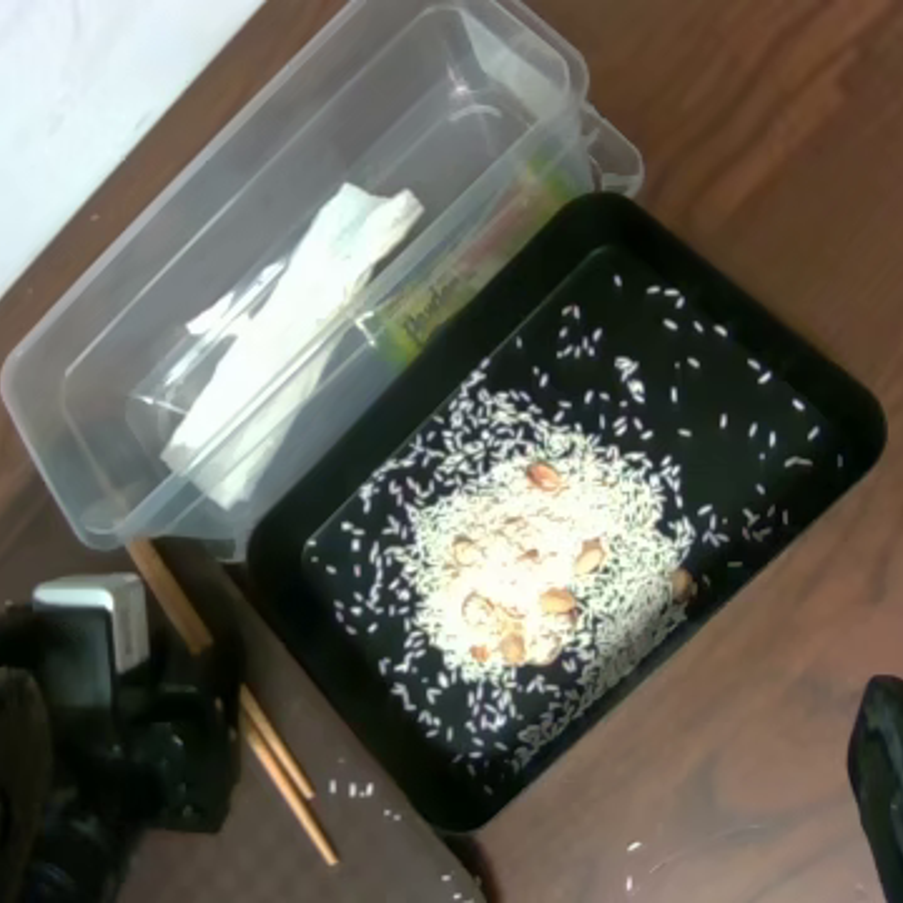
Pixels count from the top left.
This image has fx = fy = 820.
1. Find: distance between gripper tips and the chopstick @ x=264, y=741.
about 382 millimetres
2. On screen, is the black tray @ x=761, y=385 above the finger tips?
yes
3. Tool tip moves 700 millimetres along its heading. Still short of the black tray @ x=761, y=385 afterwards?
no
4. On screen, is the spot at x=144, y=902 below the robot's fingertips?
yes
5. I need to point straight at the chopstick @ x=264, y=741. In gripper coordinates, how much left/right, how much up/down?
left: 97 millimetres, then down: 258 millimetres
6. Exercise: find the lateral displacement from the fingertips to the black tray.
right: 151 millimetres
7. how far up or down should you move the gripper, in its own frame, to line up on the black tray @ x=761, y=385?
down: 62 millimetres
